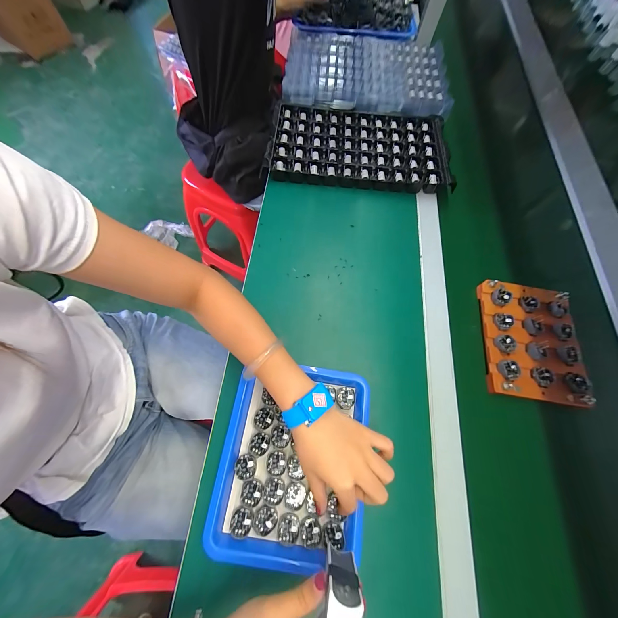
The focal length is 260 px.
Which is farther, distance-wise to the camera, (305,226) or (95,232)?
(305,226)

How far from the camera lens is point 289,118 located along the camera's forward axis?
0.533m

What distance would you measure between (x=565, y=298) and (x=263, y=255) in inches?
20.09

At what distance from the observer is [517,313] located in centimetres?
42.6

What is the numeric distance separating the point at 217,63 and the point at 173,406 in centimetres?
72.8

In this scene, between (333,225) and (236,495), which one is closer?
(236,495)

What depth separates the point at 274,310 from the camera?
410 mm

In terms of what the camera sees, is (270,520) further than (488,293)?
No

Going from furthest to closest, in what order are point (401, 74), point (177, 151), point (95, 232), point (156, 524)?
point (177, 151), point (401, 74), point (156, 524), point (95, 232)

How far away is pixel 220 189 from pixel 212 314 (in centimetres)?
60.6

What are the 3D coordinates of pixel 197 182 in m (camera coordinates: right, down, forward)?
(-0.337, -0.381, 0.788)

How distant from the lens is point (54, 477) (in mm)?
338

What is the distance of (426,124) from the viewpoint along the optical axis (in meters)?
0.550

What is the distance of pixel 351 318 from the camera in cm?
42.4

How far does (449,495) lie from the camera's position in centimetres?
34.6

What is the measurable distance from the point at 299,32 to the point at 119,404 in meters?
0.863

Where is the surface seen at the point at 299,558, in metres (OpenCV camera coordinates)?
(-0.010, 0.272, 0.284)

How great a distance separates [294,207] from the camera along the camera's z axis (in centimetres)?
48.8

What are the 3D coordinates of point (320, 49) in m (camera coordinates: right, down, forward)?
(0.027, -0.579, 0.582)

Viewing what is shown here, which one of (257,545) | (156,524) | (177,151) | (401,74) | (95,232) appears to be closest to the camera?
(95,232)

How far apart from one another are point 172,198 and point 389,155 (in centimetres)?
126.5

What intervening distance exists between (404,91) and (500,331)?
0.534m

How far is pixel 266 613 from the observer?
21.9 centimetres
